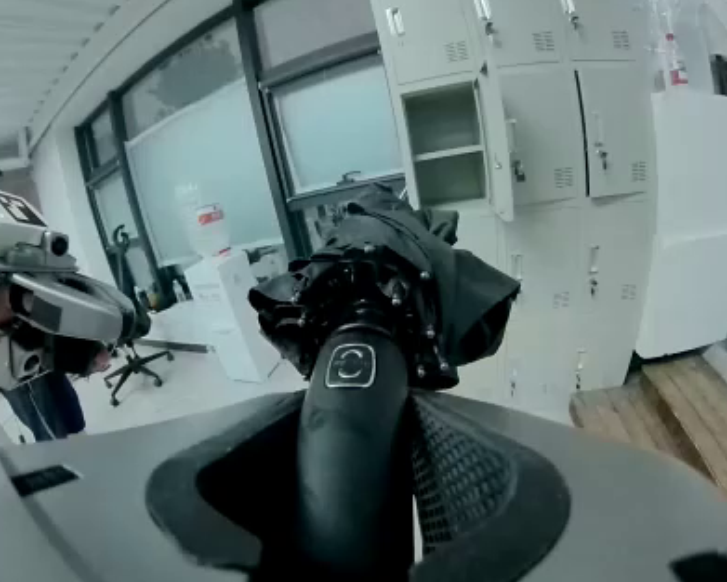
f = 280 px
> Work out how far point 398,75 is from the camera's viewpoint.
about 76.2cm
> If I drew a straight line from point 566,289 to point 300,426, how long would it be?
about 111.6cm
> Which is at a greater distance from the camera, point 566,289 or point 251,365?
point 251,365
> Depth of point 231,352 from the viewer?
about 173.6cm
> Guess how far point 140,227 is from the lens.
about 232.8cm
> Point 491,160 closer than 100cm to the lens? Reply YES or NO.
YES
